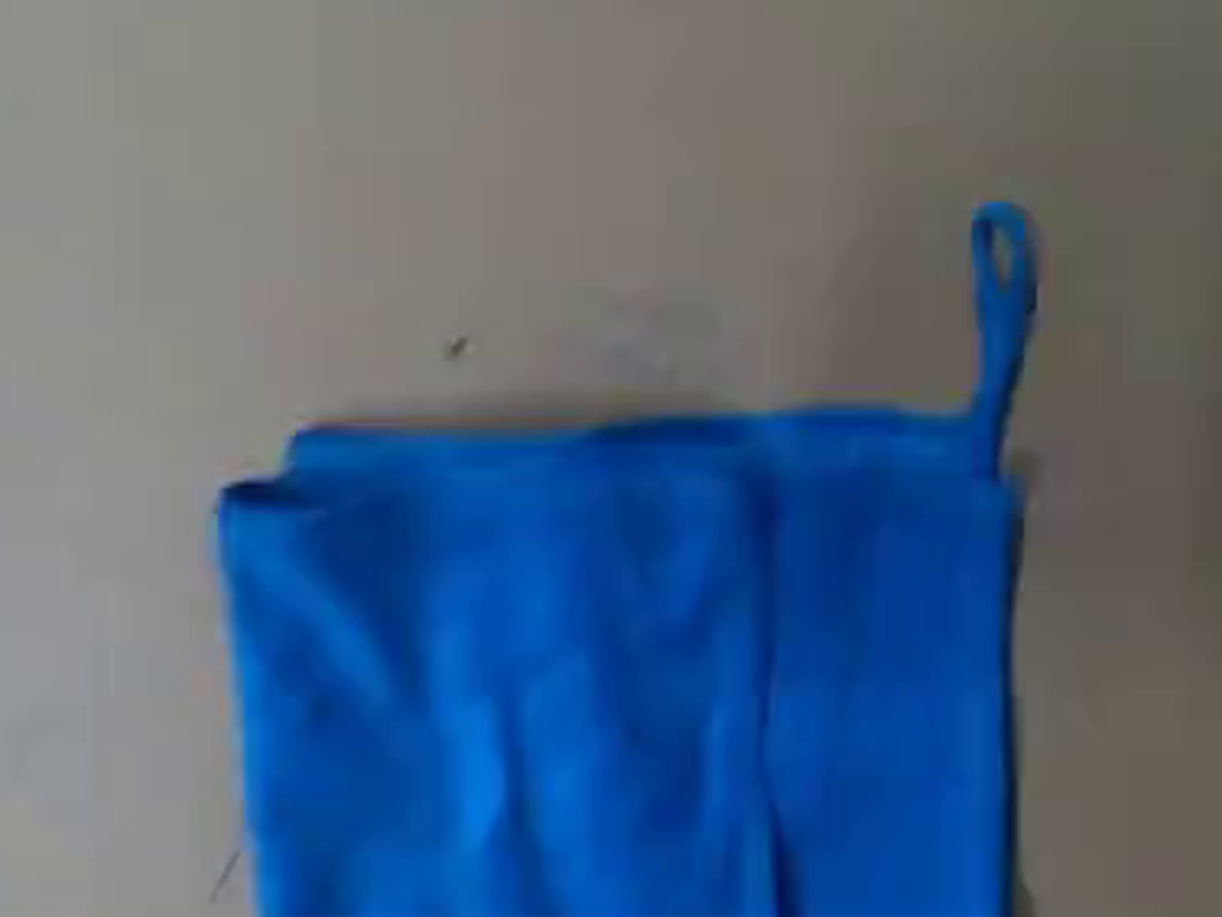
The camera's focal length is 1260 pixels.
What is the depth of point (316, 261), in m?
0.269
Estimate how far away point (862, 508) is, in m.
0.273
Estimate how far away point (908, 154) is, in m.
0.267
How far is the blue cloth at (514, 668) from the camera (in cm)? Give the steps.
Actual size ≈ 17.0 cm
Edge pixels: (238, 693), (1006, 624)
Size in the image = sqrt((1006 - 238)^2 + (693 - 624)^2) = 771 px
Depth = focal length * actual size / size in the image = 1260 * 17.0 / 771 = 27.8 cm
